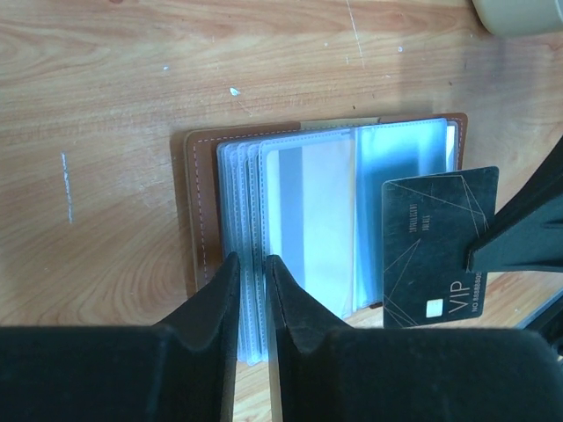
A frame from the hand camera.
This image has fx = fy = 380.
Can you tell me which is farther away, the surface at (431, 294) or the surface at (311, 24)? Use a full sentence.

Depth comparison of the surface at (431, 294) and the surface at (311, 24): the farther is the surface at (431, 294).

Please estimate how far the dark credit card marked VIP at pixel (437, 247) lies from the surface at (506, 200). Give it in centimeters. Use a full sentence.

The estimated distance from the surface at (506, 200) to the dark credit card marked VIP at pixel (437, 247) is 16.3 centimeters.

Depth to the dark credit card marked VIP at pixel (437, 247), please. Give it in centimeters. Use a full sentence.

Relative to the camera, the dark credit card marked VIP at pixel (437, 247) sits at a depth of 18.9 centimeters.

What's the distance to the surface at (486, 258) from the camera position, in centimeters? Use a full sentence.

Relative to the camera, the surface at (486, 258) sits at a depth of 18.8 centimeters.

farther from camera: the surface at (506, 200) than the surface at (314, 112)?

yes

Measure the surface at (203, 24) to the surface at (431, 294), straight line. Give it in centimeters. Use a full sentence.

distance from the surface at (203, 24) to the surface at (431, 294) is roughly 16.3 centimeters

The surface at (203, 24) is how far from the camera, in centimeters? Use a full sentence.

The surface at (203, 24) has a depth from the camera of 13.7 centimeters.

